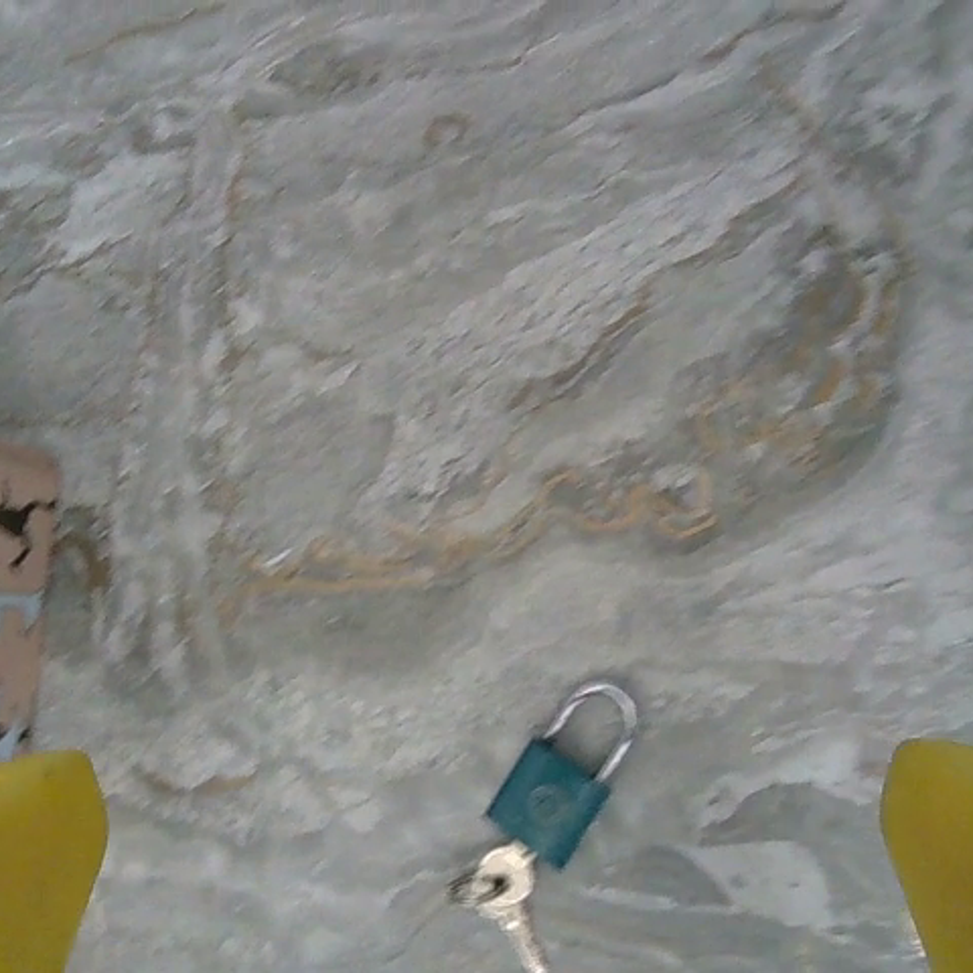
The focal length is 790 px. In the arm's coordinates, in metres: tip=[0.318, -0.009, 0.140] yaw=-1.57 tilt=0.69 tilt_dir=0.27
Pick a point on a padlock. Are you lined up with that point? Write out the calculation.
Padlock: at (548, 801)
Spot straight below the gripper: (592, 715)
Error right in the picture ~ -0.012 m
Error up in the picture ~ -0.022 m
Picture right, in the arm's axes = (cos(yaw), sin(yaw)) = (cos(-1.57), sin(-1.57)) = (0.001, -1.000)
Picture up, in the arm's axes = (-sin(yaw), cos(yaw)) = (1.000, 0.001)
Move = error right * picture right + error up * picture up = -0.012 * (0.001, -1.000) + (-0.022) * (1.000, 0.001) = (-0.022, 0.012) m
Goal = tip + move = (0.318, -0.009) + (-0.022, 0.012) = (0.296, 0.003) m
Distance to move = sqrt((-0.022)**2 + 0.012**2) = 0.025 m
Lined up (within 0.02 m)? 0.025 >= 0.02, so no
